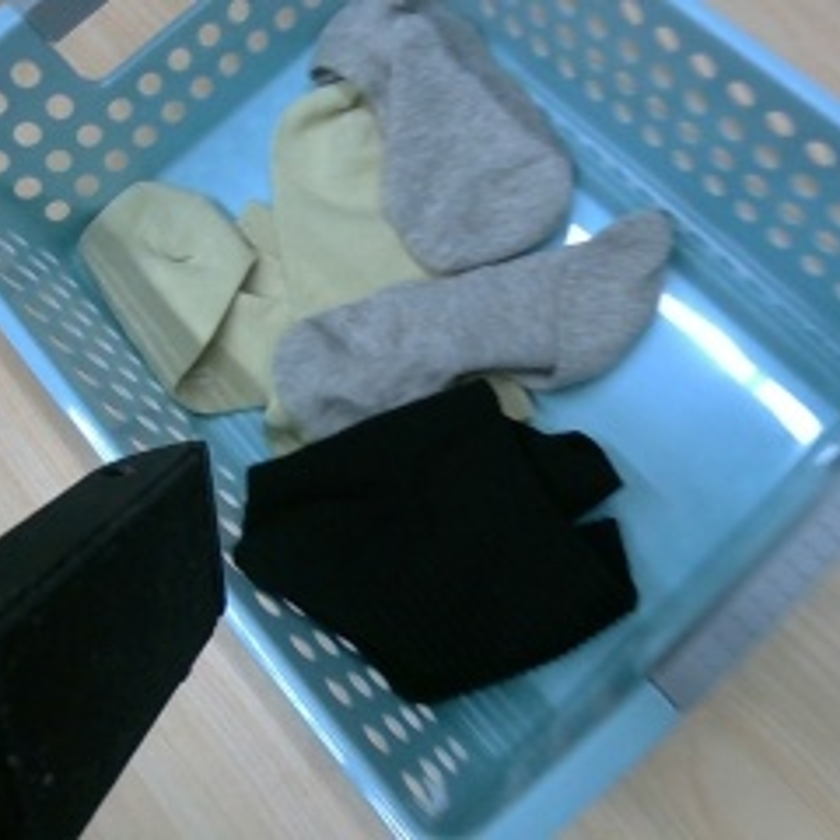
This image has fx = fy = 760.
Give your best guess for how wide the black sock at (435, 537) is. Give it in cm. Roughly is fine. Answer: 11 centimetres
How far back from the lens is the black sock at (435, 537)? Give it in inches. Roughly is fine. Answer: 9 inches
